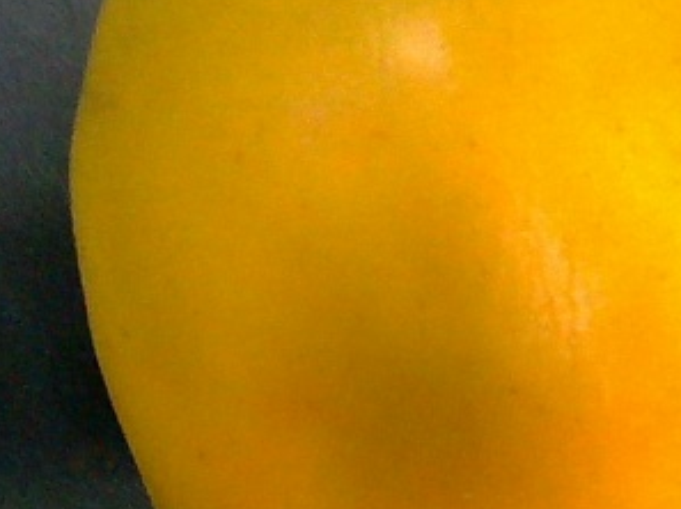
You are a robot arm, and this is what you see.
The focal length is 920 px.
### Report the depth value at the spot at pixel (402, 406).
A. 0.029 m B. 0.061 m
B

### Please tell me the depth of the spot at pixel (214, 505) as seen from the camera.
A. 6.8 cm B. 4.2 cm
A

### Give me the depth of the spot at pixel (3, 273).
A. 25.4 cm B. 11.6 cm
B

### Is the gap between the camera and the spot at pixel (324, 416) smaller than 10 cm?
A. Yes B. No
A

